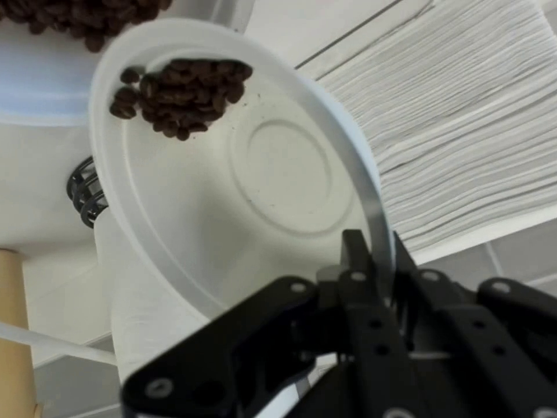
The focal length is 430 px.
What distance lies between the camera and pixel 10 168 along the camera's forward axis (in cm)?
34.9

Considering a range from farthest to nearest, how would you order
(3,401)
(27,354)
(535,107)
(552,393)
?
(27,354)
(3,401)
(535,107)
(552,393)

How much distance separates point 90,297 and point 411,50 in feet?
1.959

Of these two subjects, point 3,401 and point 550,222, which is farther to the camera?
point 3,401

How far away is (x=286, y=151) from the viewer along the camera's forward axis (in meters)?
0.202

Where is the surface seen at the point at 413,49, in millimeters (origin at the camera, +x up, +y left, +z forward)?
(113, -95, 298)

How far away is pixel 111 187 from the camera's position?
21.4 cm

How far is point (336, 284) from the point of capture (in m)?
0.129

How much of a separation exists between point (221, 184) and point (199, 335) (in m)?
0.138

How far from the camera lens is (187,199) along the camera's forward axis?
0.232 meters

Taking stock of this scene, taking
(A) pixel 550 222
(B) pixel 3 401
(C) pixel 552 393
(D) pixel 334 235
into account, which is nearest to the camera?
(C) pixel 552 393

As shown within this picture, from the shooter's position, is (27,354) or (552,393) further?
(27,354)

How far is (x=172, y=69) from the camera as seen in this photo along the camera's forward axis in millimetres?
179

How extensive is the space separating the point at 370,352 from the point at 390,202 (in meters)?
0.222

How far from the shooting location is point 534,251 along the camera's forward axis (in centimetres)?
34.8

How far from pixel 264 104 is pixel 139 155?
7.0cm

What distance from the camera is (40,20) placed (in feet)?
0.669

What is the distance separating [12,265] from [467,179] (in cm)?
50.0

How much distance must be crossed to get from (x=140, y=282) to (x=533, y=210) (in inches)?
11.24

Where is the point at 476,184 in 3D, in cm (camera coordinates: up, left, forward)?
(1.5, -12.5, 26.7)

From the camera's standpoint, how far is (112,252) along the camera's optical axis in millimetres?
364

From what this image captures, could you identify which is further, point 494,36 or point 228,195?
point 494,36

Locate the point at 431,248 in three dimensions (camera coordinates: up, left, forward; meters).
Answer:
(-0.026, -0.101, 0.279)
